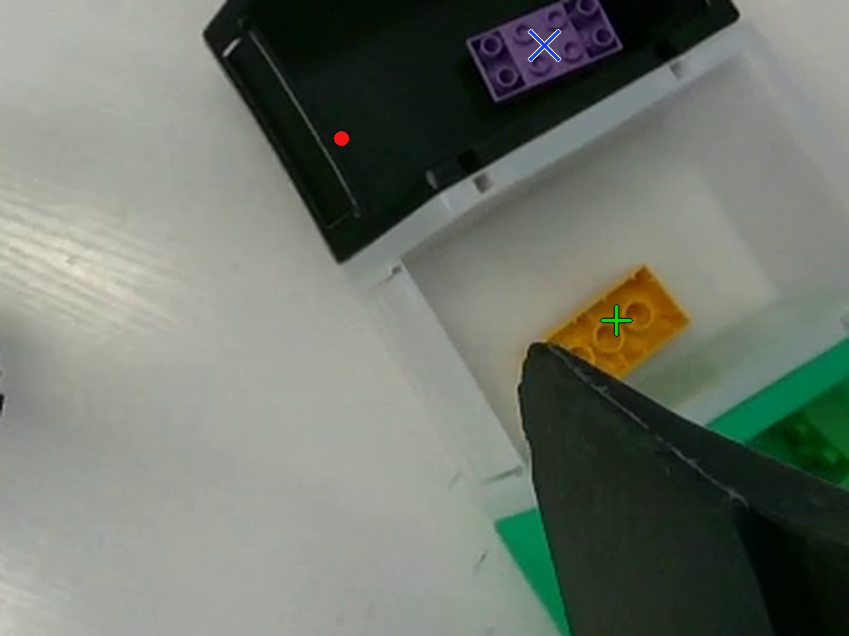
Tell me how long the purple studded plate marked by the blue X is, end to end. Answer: Probably 6.3 centimetres.
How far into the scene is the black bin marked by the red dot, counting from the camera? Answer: 41.9 centimetres or so.
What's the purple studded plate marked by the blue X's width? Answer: Looks like 3.3 centimetres.
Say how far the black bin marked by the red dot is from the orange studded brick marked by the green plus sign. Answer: About 14.4 centimetres.
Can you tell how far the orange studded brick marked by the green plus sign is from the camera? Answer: Maybe 39.0 centimetres.
